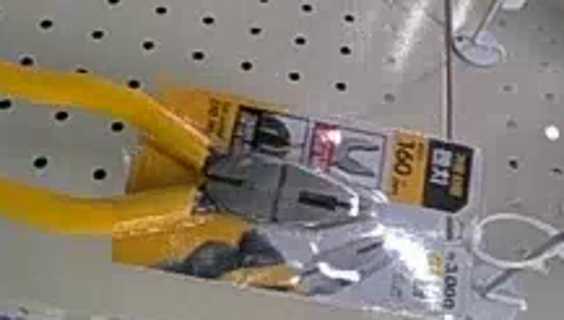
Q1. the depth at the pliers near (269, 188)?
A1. It's roughly 200 millimetres from the lens.

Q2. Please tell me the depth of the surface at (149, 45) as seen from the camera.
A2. It's roughly 336 millimetres from the lens.

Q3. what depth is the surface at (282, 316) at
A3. 267 millimetres.

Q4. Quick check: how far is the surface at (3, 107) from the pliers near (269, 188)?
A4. Estimated: 177 millimetres.

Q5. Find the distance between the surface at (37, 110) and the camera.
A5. Looks like 302 millimetres.

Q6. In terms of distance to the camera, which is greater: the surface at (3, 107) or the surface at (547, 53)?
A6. My answer is the surface at (547, 53).

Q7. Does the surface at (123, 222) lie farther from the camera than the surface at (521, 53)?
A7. no

